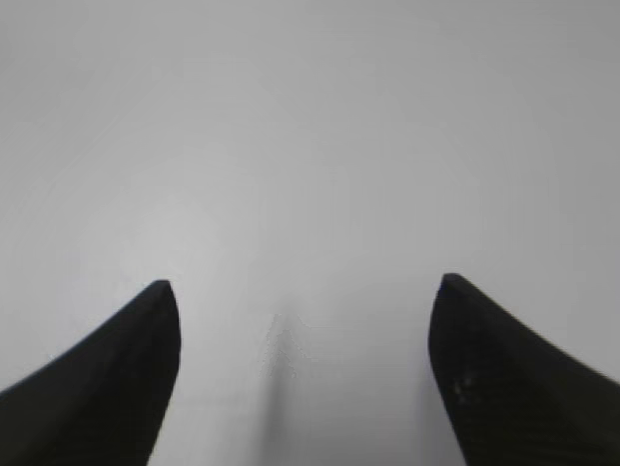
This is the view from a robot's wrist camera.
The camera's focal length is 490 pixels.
The point at [342, 329] appears at a camera distance of 23 cm.
Seen from the camera, the point at [419, 151] lies at a depth of 25 cm.
The vector from the point at [71, 209] to the point at [50, 297] has a length of 4 cm.
The range from the camera to the point at [50, 297] is 22 cm.
distance from the point at [155, 140] to the point at [342, 329] is roughly 13 cm
